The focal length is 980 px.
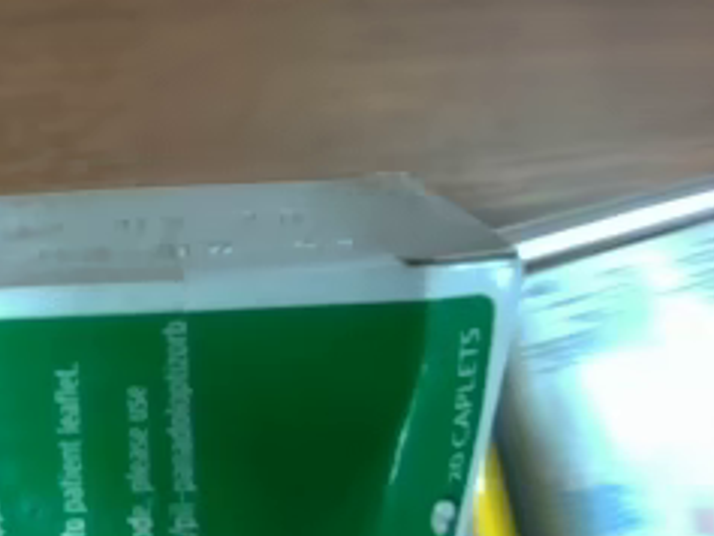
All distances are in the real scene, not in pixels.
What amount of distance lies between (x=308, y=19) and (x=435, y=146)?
0.046m

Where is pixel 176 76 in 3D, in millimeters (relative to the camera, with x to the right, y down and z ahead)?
(-43, -46, 235)

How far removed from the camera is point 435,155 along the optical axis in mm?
264

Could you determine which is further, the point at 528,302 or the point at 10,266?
the point at 528,302

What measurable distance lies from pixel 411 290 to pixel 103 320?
17mm

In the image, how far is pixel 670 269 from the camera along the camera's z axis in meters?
0.235

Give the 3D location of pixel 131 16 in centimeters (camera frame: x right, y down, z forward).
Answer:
(-5.4, -6.0, 23.1)

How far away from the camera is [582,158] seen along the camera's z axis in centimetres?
28.4

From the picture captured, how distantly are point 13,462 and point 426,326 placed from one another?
24 millimetres

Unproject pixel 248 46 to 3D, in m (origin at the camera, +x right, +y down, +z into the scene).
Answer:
(-0.027, -0.054, 0.244)

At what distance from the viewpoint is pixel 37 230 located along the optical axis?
60mm

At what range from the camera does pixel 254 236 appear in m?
0.059

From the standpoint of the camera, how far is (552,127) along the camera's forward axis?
0.280 m

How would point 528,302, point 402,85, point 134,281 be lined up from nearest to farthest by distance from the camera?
1. point 134,281
2. point 528,302
3. point 402,85

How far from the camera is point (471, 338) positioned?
0.056m

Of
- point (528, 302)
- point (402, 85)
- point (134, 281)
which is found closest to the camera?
point (134, 281)

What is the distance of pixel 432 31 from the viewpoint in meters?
0.267

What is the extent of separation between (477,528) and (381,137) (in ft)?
0.330

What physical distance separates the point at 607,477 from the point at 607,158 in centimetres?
10.0

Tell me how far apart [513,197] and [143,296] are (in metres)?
0.227

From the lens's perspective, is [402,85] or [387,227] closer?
[387,227]

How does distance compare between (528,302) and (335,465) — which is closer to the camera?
(335,465)

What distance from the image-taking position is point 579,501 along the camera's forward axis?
0.216 meters
